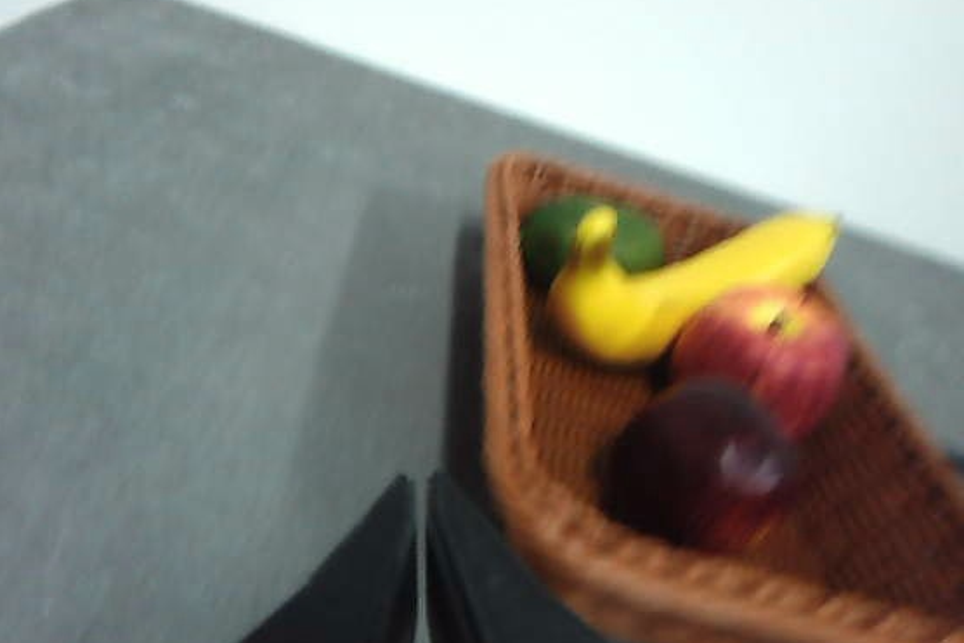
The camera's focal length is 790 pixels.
Question: to reach the wicker basket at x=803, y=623 the gripper should move how much each direction in its frame
Answer: 10.7cm to the right, then 9.1cm down, then 7.3cm forward.

Question: Is the green fruit on the gripper's right or left side?
Answer: Right.

Question: Compared with the jaws, is the red apple at x=774, y=340 on the left or the right?
Answer: Right.

Question: The banana, relative to the gripper: left side or right side?
Answer: Right.

